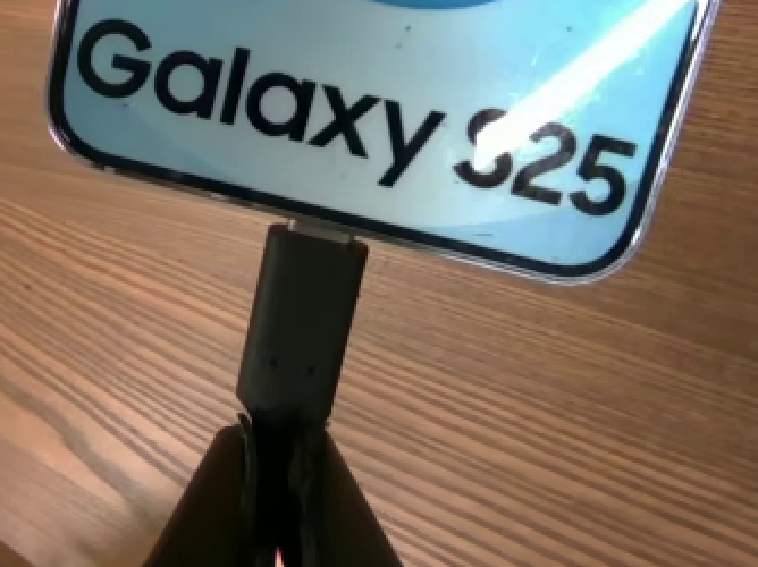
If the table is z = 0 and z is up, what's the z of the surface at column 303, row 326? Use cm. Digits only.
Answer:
25.3
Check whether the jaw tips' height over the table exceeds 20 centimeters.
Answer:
yes
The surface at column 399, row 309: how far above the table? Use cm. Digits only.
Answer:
0.0
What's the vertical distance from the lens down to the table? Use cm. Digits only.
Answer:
32.9
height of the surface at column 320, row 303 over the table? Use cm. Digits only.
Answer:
25.2
